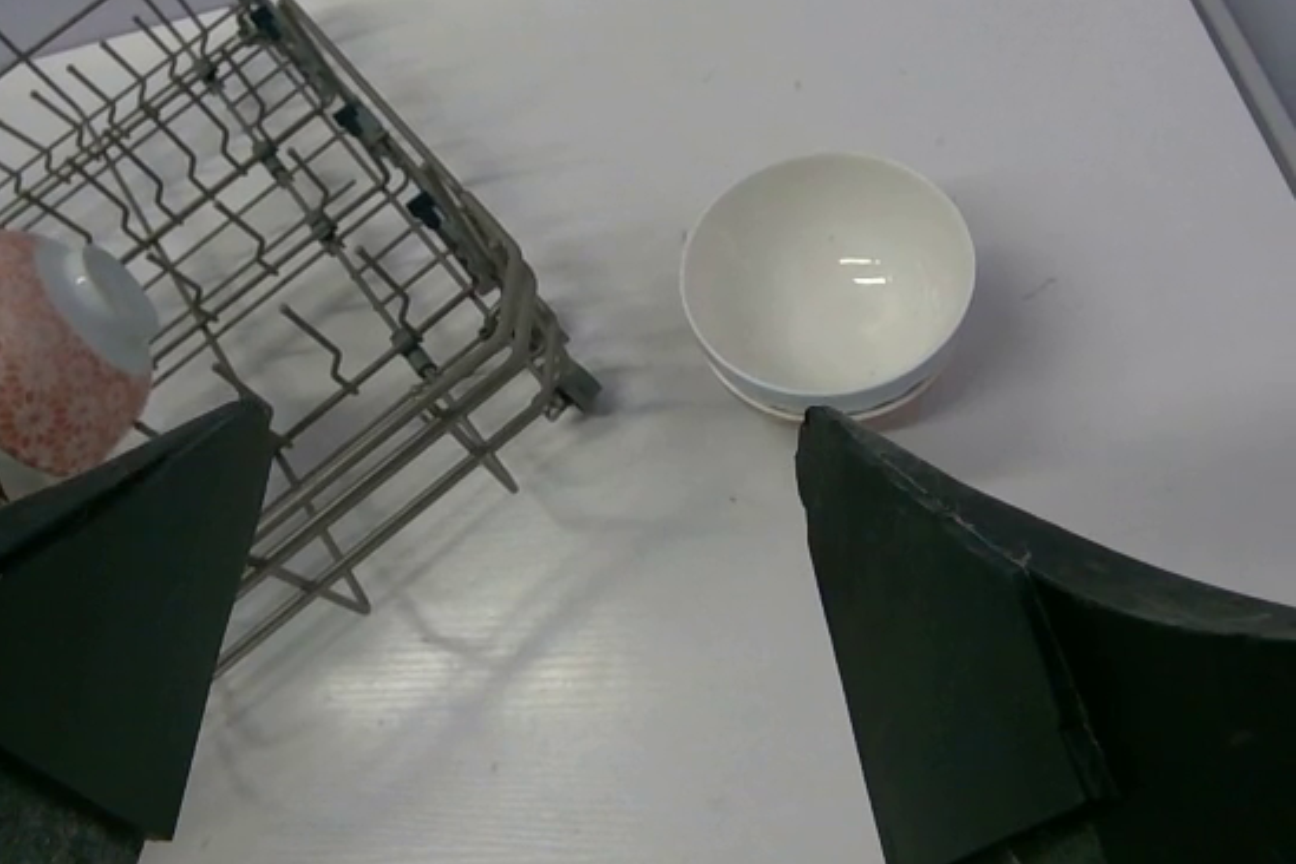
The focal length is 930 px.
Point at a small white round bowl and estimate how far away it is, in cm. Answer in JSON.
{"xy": [827, 267], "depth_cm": 45.4}
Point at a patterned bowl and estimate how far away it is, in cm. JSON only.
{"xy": [46, 364], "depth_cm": 35.8}
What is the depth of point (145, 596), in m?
0.11
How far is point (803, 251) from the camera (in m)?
0.46
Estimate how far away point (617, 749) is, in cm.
39.9
